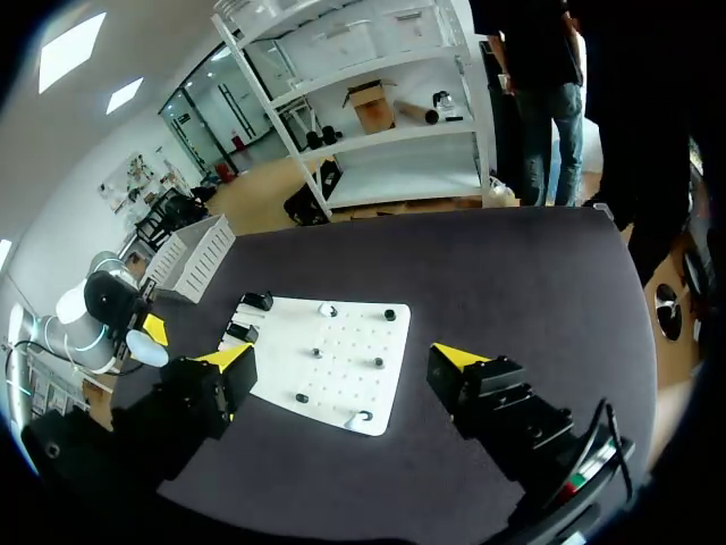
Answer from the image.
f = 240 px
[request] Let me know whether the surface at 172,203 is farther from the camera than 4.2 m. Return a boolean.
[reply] false
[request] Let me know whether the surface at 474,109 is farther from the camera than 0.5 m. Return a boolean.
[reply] true
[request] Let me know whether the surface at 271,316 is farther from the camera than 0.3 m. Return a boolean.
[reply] true
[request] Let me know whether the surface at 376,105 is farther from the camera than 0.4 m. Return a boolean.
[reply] true
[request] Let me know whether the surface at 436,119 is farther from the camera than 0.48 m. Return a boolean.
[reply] true
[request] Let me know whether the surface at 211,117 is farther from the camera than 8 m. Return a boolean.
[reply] false
